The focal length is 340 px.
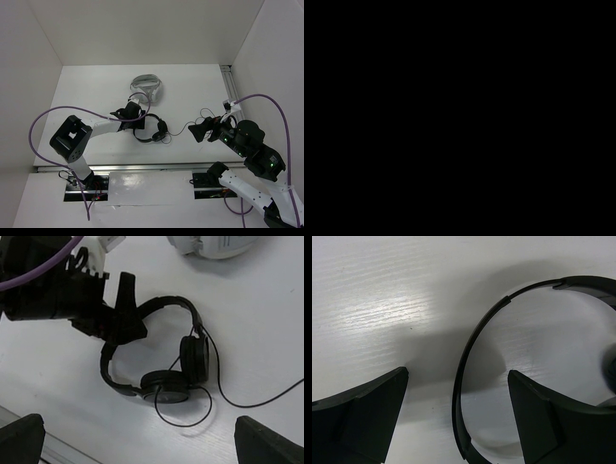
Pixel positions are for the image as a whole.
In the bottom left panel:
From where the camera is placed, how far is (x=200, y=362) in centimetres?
44.0

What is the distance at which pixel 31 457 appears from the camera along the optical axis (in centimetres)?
13.2

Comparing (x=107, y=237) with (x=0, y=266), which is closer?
(x=0, y=266)

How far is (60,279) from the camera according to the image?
0.393 meters

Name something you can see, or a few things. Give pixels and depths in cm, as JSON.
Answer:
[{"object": "headphones", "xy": [156, 359], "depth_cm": 52.5}]

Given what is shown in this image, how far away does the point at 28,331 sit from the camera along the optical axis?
661 millimetres

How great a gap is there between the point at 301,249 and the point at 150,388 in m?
0.311

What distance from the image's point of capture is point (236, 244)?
1.666 ft

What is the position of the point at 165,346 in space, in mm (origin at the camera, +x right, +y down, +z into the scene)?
(21, -5, 530)

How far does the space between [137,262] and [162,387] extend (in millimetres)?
287

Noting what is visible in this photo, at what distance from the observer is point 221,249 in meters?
0.503

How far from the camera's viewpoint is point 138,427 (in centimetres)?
48.7

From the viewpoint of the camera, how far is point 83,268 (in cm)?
42.6

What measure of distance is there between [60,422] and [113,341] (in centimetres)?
17.6

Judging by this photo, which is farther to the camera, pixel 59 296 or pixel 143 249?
pixel 143 249

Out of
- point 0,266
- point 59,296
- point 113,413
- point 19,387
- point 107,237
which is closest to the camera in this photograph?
point 0,266

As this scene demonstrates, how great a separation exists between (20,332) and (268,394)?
0.486 m

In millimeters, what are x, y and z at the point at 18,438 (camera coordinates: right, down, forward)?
(-49, 32, 119)
